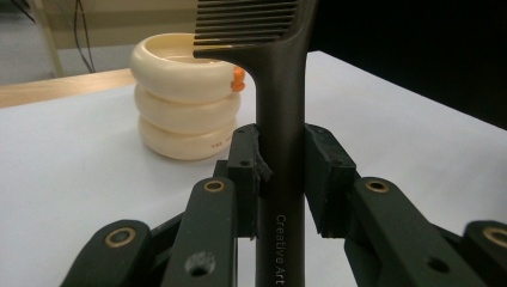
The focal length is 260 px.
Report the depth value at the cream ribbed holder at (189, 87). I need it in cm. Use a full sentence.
The depth of the cream ribbed holder at (189, 87) is 20.7 centimetres.

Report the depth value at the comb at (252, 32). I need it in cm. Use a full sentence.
The depth of the comb at (252, 32) is 8.8 centimetres.

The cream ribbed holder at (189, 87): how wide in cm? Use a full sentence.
The real-world width of the cream ribbed holder at (189, 87) is close to 9.5 centimetres.

